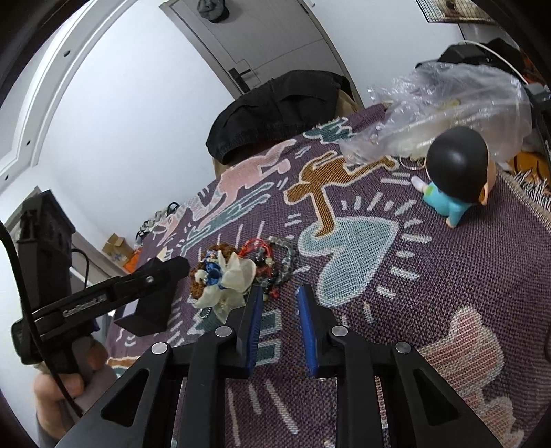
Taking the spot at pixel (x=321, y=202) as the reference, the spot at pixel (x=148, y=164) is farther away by 52.3 inches.
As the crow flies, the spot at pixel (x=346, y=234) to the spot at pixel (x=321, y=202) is 2.9 inches.
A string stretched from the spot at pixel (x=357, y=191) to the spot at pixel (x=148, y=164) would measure 77.7 inches.
